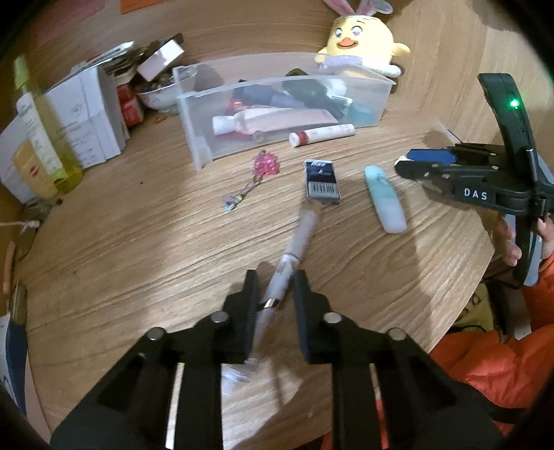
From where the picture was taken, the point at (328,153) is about 210 millimetres away.
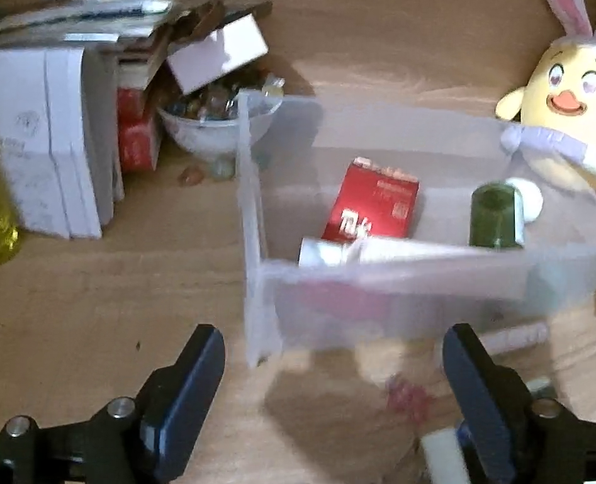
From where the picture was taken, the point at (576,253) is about 178 millimetres away.
